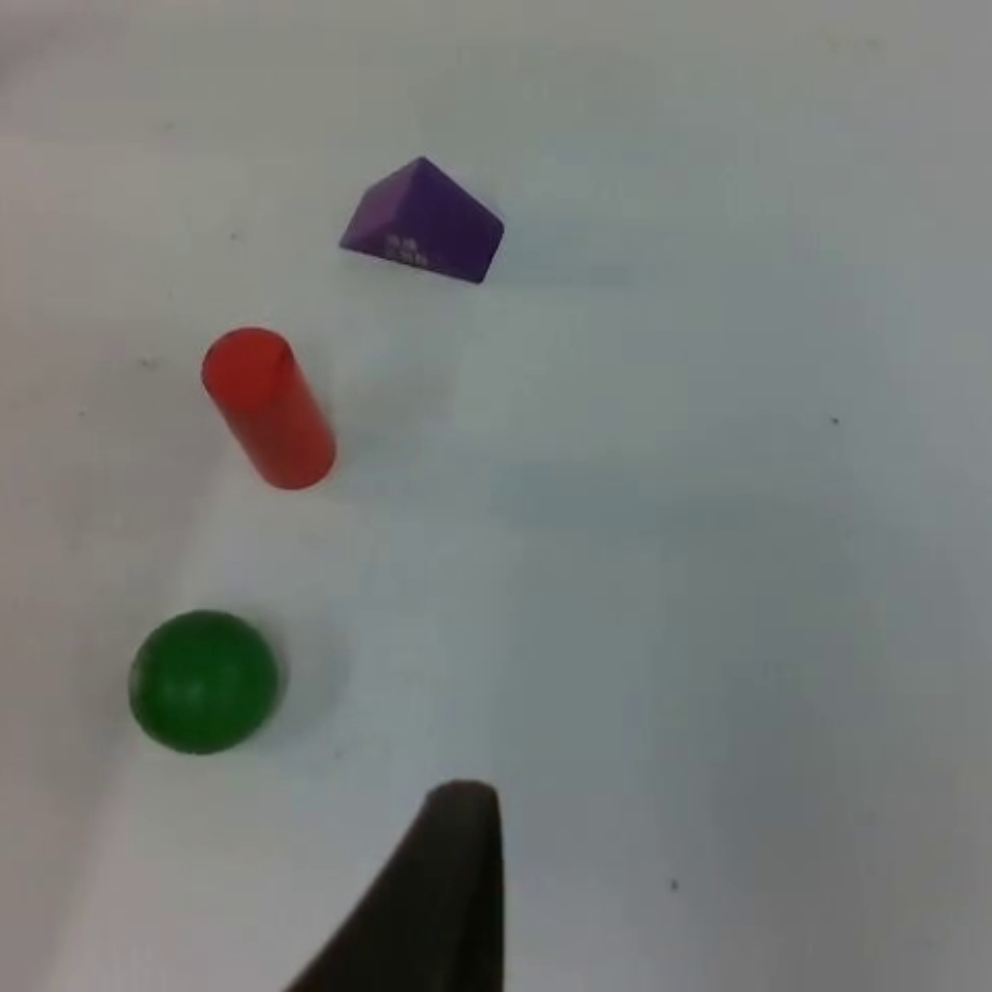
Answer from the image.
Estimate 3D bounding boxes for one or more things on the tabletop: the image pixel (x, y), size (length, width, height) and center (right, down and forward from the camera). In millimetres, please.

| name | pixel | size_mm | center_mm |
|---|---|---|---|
| green ball | [205, 680] | [41, 38, 37] | [-88, 62, 398] |
| red cylinder | [253, 375] | [31, 28, 61] | [-73, -26, 427] |
| purple triangular prism | [416, 215] | [57, 26, 34] | [-27, -101, 475] |

